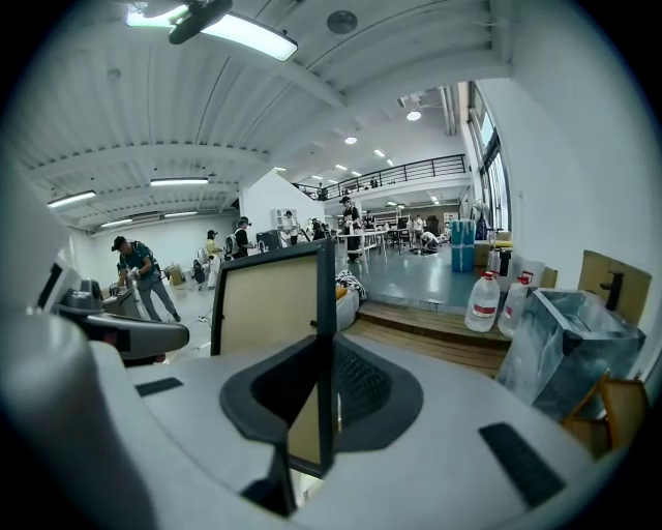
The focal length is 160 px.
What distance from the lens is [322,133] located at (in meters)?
1.848

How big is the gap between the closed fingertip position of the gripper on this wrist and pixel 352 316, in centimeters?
165.1

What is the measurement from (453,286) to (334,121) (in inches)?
106.10

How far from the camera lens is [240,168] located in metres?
3.032

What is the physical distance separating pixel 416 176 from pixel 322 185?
494.0 cm

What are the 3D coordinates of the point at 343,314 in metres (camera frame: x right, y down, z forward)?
(0.135, 0.560, 1.532)

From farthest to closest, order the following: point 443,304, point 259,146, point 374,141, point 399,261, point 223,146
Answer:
1. point 374,141
2. point 399,261
3. point 259,146
4. point 223,146
5. point 443,304

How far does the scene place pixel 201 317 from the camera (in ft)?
7.044

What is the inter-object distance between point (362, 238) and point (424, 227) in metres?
3.665

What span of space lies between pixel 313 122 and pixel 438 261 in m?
3.517

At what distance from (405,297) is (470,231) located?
5.571ft

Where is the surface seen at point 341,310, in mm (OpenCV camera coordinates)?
(112, 509, 1515)

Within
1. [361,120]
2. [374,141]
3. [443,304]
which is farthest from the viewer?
[374,141]

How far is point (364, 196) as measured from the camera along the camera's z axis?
23.893ft

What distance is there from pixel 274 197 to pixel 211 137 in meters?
3.329

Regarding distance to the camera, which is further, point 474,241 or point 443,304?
point 474,241

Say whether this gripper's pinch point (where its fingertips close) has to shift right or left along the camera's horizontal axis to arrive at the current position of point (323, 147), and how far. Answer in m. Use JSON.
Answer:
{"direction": "left", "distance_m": 0.356}

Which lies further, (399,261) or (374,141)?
(374,141)

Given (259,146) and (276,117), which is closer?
(276,117)

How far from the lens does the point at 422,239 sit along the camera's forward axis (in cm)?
428.8

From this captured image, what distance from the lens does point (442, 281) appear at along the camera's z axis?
6.576ft

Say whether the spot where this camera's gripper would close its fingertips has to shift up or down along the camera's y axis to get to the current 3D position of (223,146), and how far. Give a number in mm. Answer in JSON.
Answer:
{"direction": "up", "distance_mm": 1998}

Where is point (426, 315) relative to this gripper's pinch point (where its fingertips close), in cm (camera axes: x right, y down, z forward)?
(101.1, 53.3, 132.3)

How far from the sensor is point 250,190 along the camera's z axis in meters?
4.150

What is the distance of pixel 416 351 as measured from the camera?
3.649 ft

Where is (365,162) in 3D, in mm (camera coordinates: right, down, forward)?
(1695, -4714, 6756)

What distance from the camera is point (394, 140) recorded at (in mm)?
5448
